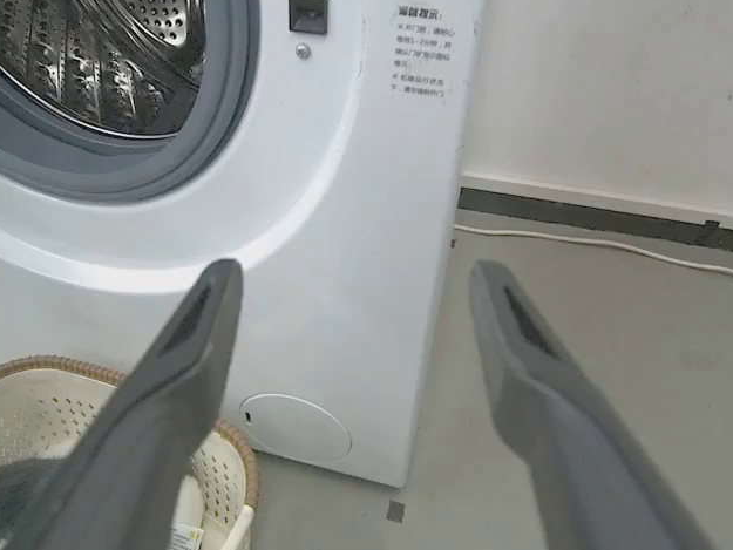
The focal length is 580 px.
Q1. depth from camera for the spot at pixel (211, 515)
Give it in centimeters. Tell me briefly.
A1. Around 53.6 centimetres.

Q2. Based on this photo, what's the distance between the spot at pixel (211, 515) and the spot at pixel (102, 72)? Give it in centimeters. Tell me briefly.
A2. That's roughly 42.9 centimetres.

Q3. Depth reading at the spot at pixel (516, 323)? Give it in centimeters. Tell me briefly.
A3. 9.4 centimetres, roughly.

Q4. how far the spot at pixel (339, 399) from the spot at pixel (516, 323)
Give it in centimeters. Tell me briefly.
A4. 43.6 centimetres

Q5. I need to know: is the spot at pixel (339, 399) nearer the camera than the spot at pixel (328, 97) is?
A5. no

